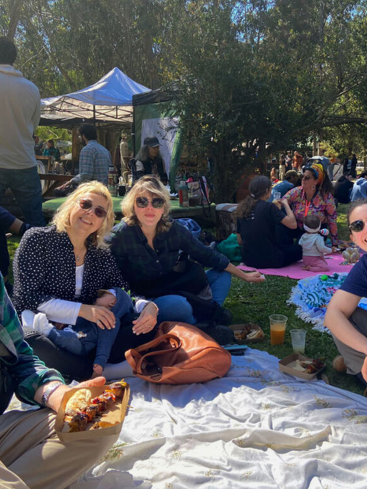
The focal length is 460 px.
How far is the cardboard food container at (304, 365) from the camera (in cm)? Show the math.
Opposite edges: (278, 361), (322, 372)
Actual span: about 33.3 cm
Span in pixels = sqrt((322 - 278)^2 + (372 - 361)^2) = 45 px
Depth = focal length * actual span / span in pixels = 460 * 33.3 / 45 = 340.4 cm
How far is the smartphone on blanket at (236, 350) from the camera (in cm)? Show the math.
Opposite edges: (222, 346), (247, 346)
Actual span: about 20.6 cm
Span in pixels = 247 - 222 = 25 px
Depth = focal length * actual span / span in pixels = 460 * 20.6 / 25 = 379.0 cm
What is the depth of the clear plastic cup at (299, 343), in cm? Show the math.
Opposite edges: (298, 328), (297, 354)
Actual span: about 20.3 cm
Span in pixels = sqrt((298 - 297)^2 + (354 - 328)^2) = 26 px
Depth = focal length * actual span / span in pixels = 460 * 20.3 / 26 = 359.2 cm
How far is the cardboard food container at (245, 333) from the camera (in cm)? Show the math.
Opposite edges: (233, 336), (264, 333)
Actual span: about 27.7 cm
Span in pixels = sqrt((264 - 233)^2 + (336 - 333)^2) = 31 px
Depth = focal length * actual span / span in pixels = 460 * 27.7 / 31 = 411.0 cm
